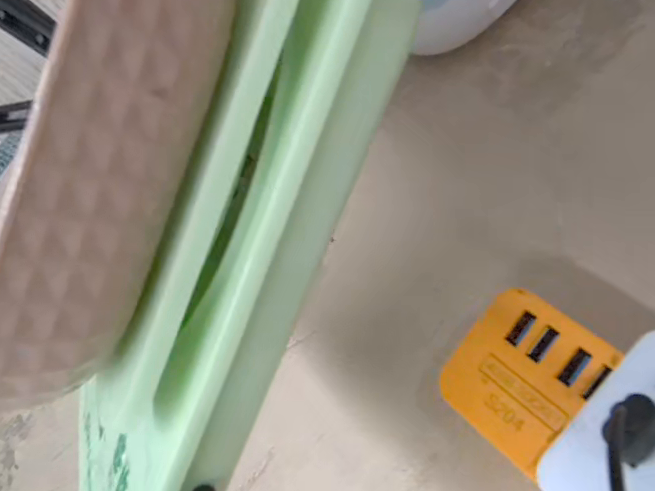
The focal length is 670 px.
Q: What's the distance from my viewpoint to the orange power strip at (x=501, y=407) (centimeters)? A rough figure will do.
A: 25 cm
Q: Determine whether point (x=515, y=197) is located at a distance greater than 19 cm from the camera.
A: Yes
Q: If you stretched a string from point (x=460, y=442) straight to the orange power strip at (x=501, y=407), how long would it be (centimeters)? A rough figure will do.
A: 4 cm
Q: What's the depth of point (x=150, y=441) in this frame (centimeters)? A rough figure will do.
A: 17 cm
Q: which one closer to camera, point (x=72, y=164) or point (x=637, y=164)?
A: Point (x=72, y=164)
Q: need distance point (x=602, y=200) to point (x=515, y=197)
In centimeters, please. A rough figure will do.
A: 4 cm
